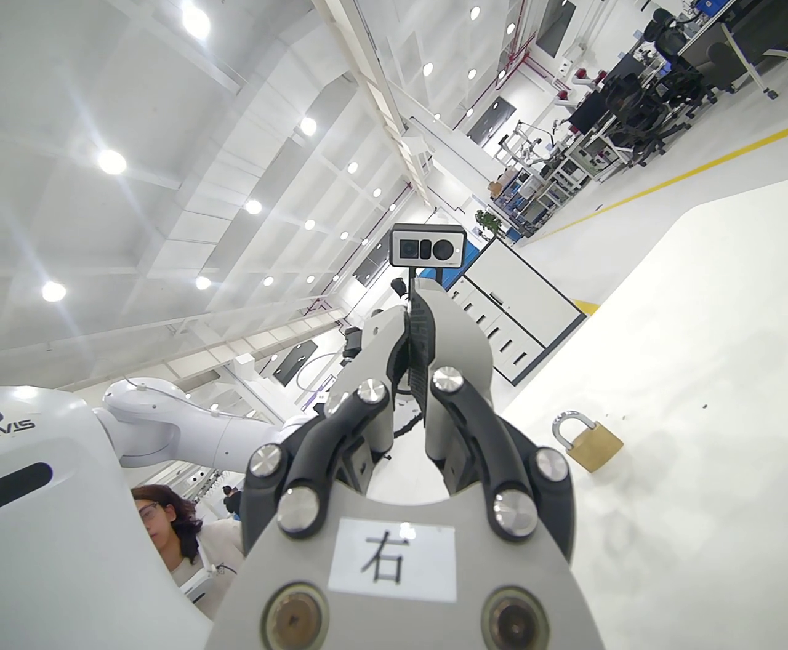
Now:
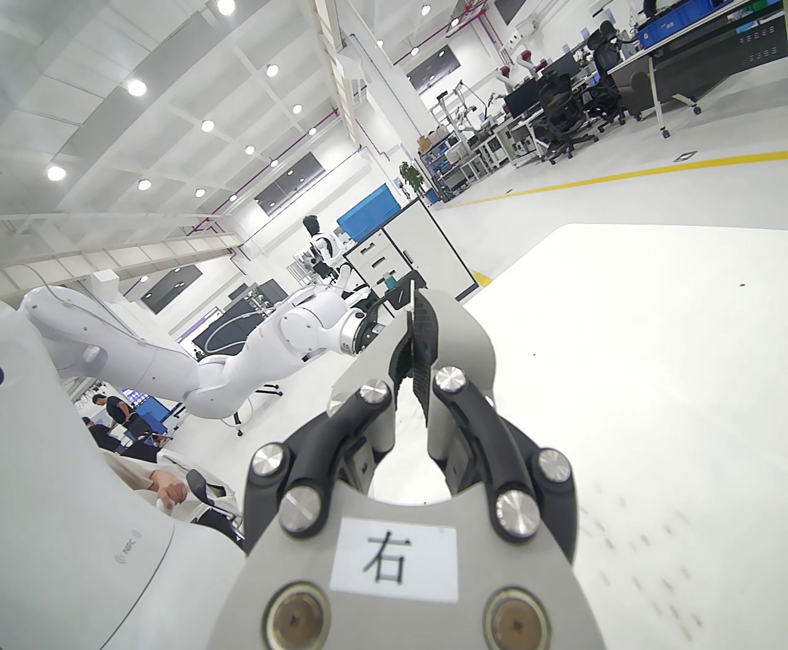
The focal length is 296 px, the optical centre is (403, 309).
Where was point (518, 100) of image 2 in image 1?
[584, 116]
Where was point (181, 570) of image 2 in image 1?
out of view
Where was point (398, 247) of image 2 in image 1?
[483, 291]
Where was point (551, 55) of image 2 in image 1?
[608, 66]
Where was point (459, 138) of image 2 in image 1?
[530, 173]
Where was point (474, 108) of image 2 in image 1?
[539, 140]
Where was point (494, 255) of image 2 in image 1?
[597, 278]
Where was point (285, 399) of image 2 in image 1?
[394, 462]
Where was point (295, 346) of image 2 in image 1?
hidden
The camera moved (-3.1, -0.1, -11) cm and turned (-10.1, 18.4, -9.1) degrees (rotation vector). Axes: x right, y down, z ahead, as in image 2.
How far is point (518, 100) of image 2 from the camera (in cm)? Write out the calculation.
In image 1: (584, 116)
Lens distortion: small
With the camera's turn undone = (584, 116) rotated by (10.1, -18.4, 9.1) degrees = (515, 94)
Shift in y = 94 − 100 = -6 px, too small to triangulate
Depth ≈ 441.9 cm
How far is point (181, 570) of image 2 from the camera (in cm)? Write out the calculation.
In image 1: out of view, so can't triangulate
Depth ≈ 30.4 cm
